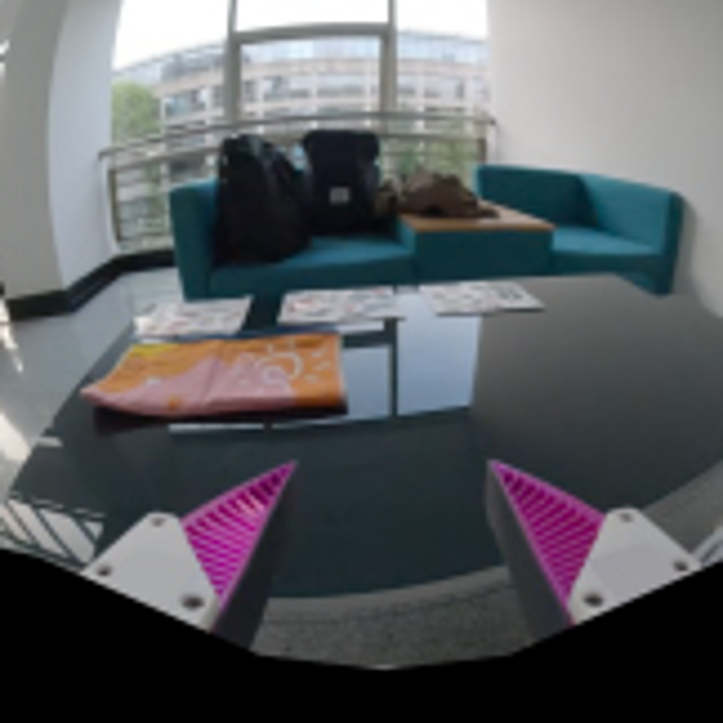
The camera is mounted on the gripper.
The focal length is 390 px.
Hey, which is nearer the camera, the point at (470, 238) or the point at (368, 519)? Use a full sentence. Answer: Between the point at (470, 238) and the point at (368, 519), the lens is nearest to the point at (368, 519).
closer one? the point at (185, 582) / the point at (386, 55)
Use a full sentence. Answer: Of the point at (185, 582) and the point at (386, 55), the lower depth value goes to the point at (185, 582).
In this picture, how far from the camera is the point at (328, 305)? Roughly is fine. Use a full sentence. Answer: Measured from the camera, the point at (328, 305) is 70 cm away.
